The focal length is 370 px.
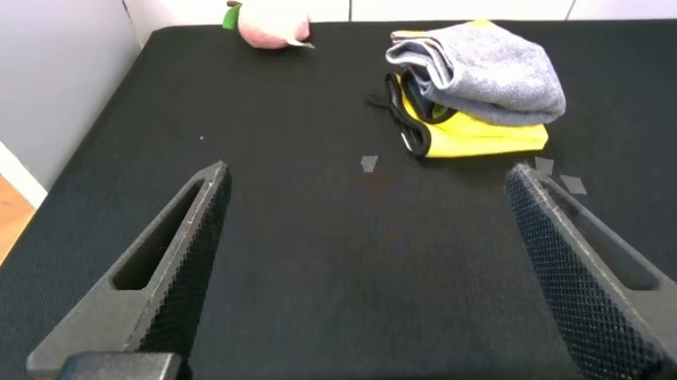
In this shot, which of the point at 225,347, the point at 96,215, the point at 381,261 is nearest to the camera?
the point at 225,347

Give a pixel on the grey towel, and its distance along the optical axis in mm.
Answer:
[492, 69], 401 mm

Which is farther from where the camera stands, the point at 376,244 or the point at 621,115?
the point at 621,115

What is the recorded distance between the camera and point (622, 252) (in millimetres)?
83

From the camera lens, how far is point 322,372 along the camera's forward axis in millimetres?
280

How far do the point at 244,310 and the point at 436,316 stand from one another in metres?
0.163

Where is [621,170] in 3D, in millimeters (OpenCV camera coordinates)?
(328, -23, 424)

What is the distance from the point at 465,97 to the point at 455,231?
14.7 cm

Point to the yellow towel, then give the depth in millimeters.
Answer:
[492, 139], 425 millimeters

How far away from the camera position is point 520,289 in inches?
12.83

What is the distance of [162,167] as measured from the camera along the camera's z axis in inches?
16.81

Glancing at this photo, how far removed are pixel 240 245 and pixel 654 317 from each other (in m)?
0.327

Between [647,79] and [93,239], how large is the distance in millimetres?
758

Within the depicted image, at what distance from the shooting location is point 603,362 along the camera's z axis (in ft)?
0.250

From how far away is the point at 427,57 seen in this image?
42.8 centimetres

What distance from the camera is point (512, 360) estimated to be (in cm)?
28.7

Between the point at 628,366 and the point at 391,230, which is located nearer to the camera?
the point at 628,366

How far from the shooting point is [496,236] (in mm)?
364

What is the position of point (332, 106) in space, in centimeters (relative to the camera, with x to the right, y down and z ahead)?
(-0.8, -11.5, 50.7)
